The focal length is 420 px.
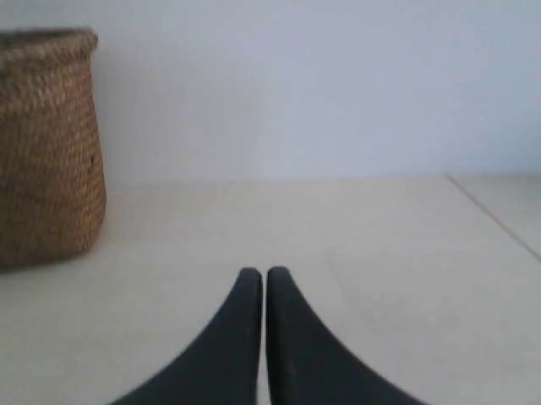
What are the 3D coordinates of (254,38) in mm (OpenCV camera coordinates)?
(-22, -207, 587)

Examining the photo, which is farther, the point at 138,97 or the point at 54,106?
the point at 138,97

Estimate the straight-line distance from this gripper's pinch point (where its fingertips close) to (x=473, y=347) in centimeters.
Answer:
33.1

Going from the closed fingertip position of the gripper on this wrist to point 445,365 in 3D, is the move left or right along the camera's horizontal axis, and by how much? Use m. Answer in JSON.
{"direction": "right", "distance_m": 0.149}

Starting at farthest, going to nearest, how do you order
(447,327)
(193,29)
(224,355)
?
(193,29), (447,327), (224,355)

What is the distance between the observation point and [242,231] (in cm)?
55.2

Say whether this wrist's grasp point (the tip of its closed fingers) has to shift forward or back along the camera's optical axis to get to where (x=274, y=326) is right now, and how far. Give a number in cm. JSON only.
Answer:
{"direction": "back", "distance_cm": 3.4}

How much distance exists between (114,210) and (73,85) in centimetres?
21.3

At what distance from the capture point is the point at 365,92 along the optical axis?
63.4 cm

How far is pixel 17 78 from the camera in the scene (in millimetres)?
387

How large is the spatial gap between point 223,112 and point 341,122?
0.602 feet

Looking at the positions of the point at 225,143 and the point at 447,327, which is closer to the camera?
the point at 447,327

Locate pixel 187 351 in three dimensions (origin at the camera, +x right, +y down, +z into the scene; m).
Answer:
(-0.015, 0.030, 0.074)

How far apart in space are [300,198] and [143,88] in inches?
11.15

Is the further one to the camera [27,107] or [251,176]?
[251,176]

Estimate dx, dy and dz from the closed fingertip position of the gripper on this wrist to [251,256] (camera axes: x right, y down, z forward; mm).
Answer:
(-21, 53, 380)

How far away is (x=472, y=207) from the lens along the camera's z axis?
2.002 feet

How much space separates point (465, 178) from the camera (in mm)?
702

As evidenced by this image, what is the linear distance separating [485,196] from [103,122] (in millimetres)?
588

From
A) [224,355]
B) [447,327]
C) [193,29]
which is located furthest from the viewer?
[193,29]

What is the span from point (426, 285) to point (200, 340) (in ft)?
1.380

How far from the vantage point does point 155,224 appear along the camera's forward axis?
1.872 feet

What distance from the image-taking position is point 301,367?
2.70 inches

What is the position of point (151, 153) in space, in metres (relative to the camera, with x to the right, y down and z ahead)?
(-0.185, -0.049, 0.655)

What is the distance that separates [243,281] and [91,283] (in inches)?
16.03

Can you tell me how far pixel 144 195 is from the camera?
651 millimetres

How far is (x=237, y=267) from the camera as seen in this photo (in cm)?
48.1
